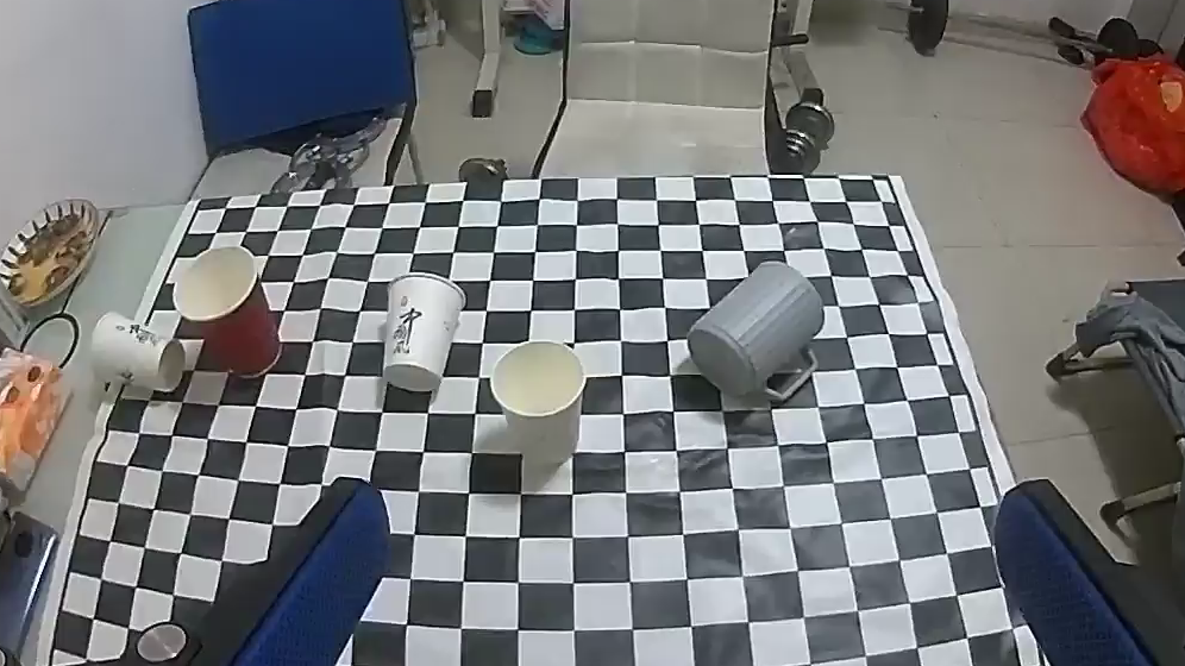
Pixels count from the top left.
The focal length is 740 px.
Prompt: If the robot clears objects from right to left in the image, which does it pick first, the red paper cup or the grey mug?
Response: the grey mug

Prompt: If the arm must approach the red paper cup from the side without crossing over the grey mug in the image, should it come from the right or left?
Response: left

